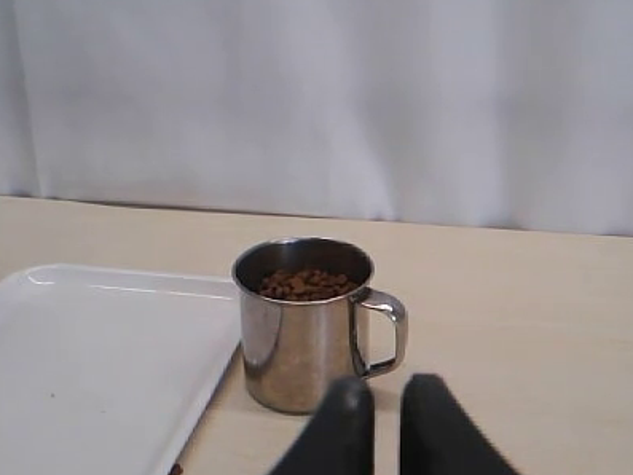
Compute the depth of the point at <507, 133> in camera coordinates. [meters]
0.673
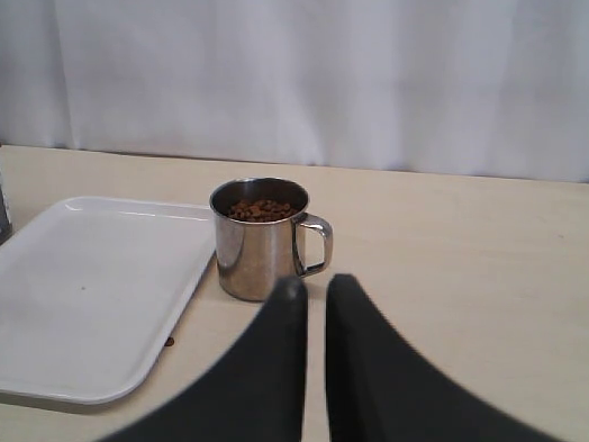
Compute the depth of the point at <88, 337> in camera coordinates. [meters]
0.436
